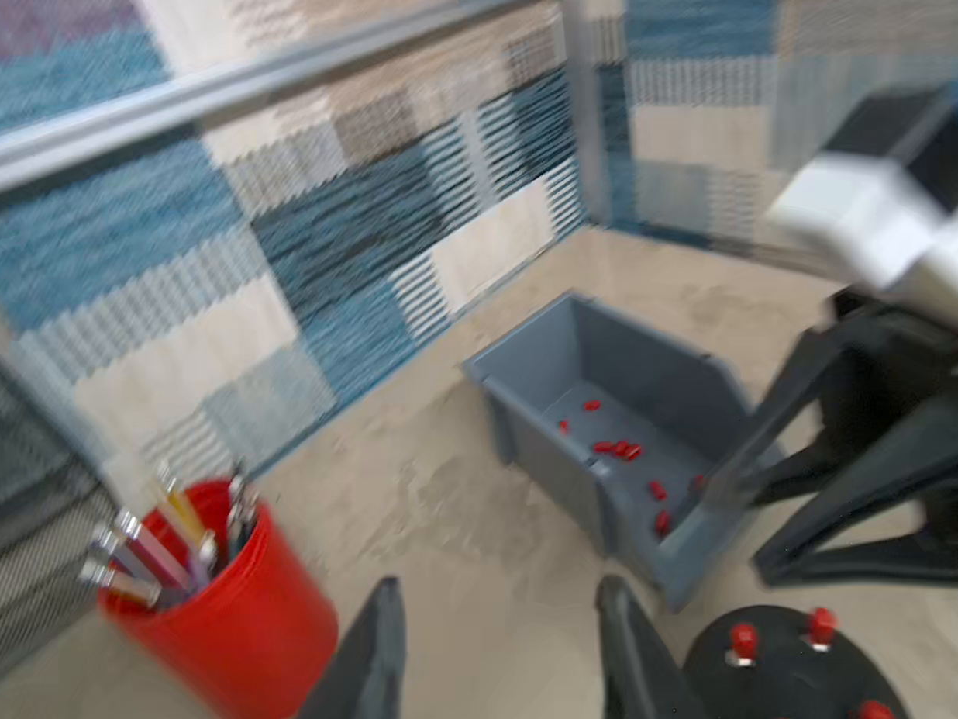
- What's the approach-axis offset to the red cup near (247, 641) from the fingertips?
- ~158 mm
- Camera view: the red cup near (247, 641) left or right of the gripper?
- left
